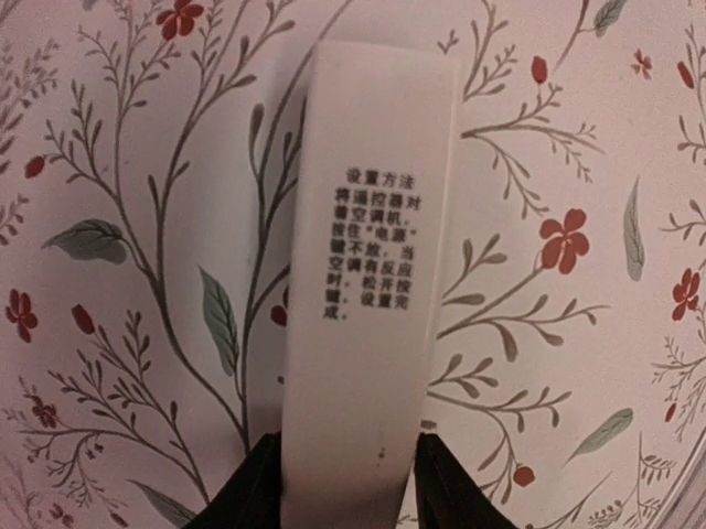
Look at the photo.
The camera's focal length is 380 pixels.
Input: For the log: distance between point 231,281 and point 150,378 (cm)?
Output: 3.9 cm
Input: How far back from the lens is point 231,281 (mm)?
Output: 91 mm
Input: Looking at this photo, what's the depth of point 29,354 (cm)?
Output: 9.2 cm
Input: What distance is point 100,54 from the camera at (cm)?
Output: 8.1 cm
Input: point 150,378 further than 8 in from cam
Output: No
